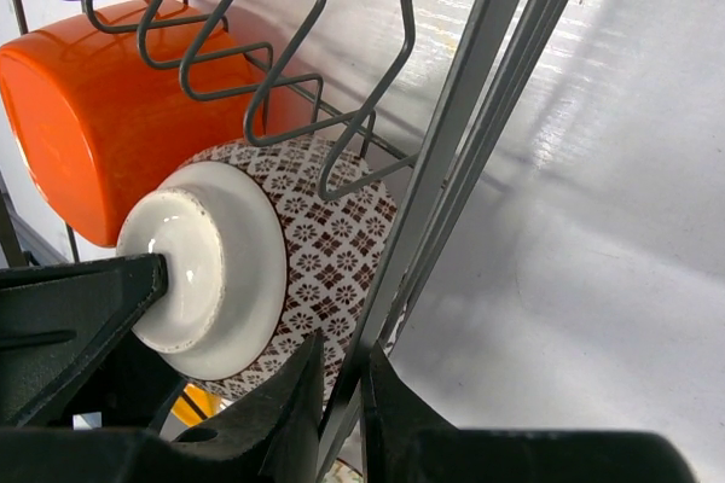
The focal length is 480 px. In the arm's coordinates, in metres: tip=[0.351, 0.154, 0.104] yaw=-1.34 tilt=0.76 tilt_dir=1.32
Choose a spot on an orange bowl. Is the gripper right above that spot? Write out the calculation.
Orange bowl: at (105, 123)
Spot straight below the gripper: (480, 247)
Offset right in the image: about -0.114 m
Offset up in the image: about 0.052 m
Image right, in the arm's axes = (cos(yaw), sin(yaw)) = (cos(-1.34), sin(-1.34)) = (0.229, -0.973)
Image up, in the arm's axes = (-sin(yaw), cos(yaw)) = (0.973, 0.229)
Move = offset right * image right + offset up * image up = -0.114 * (0.229, -0.973) + 0.052 * (0.973, 0.229) = (0.024, 0.123) m
Target = tip + move = (0.351, 0.154) + (0.024, 0.123) = (0.375, 0.277) m
Distance to move = sqrt(0.024^2 + 0.123^2) = 0.125 m
Lined up (within 0.02 m)? 0.125 >= 0.02, so no
